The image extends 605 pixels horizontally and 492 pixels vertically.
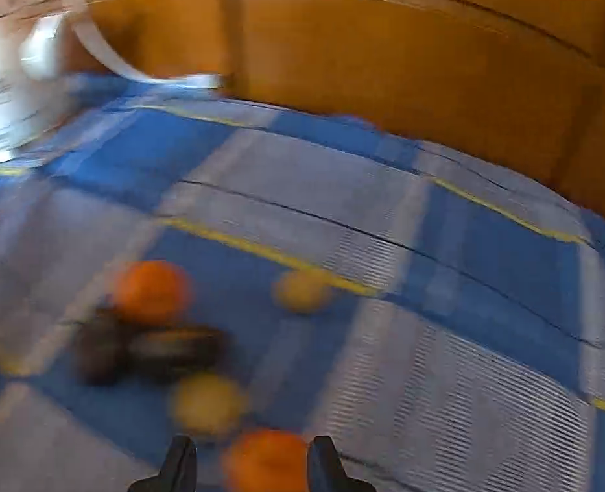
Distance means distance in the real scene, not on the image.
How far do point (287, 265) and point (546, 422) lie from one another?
0.660 feet

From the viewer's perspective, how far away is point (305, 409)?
0.646ft

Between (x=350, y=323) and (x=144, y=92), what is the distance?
1.395 feet

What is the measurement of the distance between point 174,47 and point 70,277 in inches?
13.78

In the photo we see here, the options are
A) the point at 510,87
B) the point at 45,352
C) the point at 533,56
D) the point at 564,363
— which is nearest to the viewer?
the point at 45,352

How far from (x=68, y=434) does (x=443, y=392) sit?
0.214m

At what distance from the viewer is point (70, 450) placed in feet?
0.535

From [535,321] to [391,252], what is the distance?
119 mm

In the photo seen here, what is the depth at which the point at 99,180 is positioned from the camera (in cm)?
32.6

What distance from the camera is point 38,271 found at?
24.7cm

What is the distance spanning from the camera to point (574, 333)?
0.249 meters

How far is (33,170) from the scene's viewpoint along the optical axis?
0.329 meters

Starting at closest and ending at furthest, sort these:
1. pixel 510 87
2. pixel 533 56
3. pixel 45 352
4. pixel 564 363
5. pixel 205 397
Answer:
pixel 205 397 < pixel 45 352 < pixel 564 363 < pixel 533 56 < pixel 510 87

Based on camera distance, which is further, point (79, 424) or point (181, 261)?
point (181, 261)

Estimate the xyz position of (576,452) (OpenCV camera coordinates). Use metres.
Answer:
(0.180, 0.113, 0.184)

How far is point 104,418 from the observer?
180mm

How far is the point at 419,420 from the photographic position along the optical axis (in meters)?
0.197

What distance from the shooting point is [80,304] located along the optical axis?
9.16 inches

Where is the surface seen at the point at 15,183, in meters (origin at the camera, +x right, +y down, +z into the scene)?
(-0.272, -0.078, 0.315)

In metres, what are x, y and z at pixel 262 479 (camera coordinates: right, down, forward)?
(-0.015, 0.094, 0.141)

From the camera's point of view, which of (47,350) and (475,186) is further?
(475,186)

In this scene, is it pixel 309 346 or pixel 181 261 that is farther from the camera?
pixel 181 261

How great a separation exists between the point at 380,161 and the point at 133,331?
0.882ft
